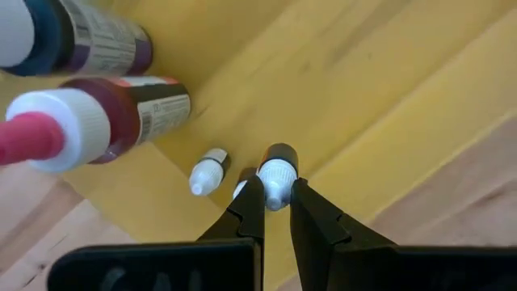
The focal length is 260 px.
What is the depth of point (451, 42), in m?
0.152
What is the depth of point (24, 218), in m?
0.210
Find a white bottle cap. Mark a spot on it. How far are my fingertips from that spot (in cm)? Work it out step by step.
Where the fingertips would meet: at (284, 193), depth ≈ 11.0 cm
White bottle cap: at (67, 104), depth ≈ 8.2 cm
Ahead = object depth − fingertip depth = 8.2 − 11.0 = -2.8 cm
Right of the fingertips ≈ -7.1 cm
Down from the fingertips ≈ -3.3 cm
Total distance = √(ahead² + right² + down²) = √((-2.8)² + (-7.1)² + (-3.3)²) = 8.3 cm
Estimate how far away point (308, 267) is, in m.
0.083
